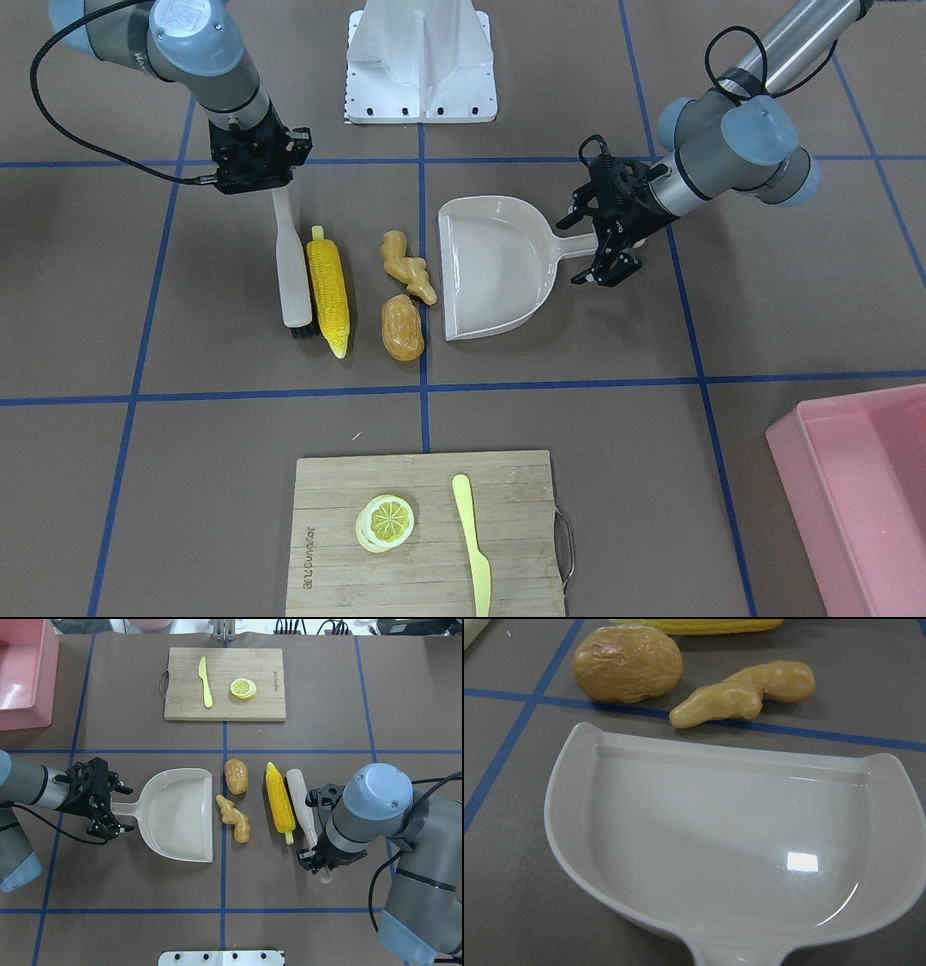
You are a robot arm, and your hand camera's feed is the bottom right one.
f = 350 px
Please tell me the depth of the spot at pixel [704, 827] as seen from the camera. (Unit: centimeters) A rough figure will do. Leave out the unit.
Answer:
24
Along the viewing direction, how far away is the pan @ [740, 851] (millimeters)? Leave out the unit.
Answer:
232
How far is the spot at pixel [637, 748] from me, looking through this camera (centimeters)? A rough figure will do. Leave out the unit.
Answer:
28
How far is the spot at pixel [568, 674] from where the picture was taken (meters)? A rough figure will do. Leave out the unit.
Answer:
0.33
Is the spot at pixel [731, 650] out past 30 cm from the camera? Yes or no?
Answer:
Yes
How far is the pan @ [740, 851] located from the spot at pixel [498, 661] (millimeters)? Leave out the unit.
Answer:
297
